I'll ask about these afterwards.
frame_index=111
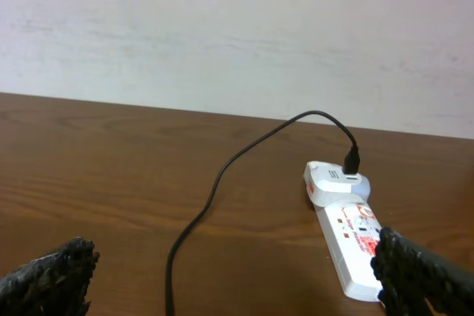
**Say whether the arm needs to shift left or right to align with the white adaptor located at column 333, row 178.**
Right

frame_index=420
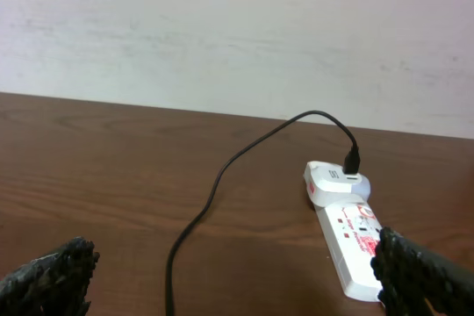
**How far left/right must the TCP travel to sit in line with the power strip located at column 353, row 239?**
Right: 13.3 cm

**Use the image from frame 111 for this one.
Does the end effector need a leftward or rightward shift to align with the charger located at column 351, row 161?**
Right

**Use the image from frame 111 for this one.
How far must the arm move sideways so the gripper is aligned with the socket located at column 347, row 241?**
Right: 12.5 cm

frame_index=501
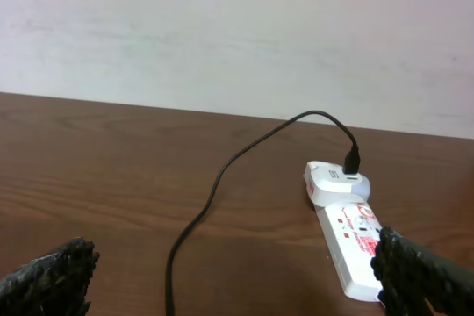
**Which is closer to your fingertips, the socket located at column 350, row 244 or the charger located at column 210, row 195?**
The socket

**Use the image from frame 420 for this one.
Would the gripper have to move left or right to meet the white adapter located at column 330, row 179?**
Right

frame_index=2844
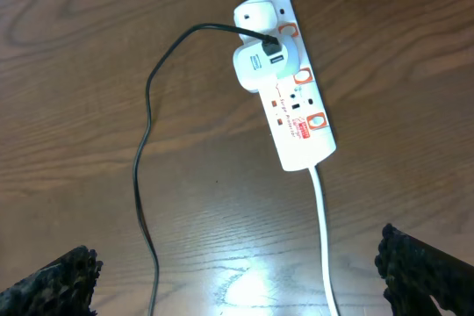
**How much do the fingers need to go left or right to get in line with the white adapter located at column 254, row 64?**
Right: 2.9 cm

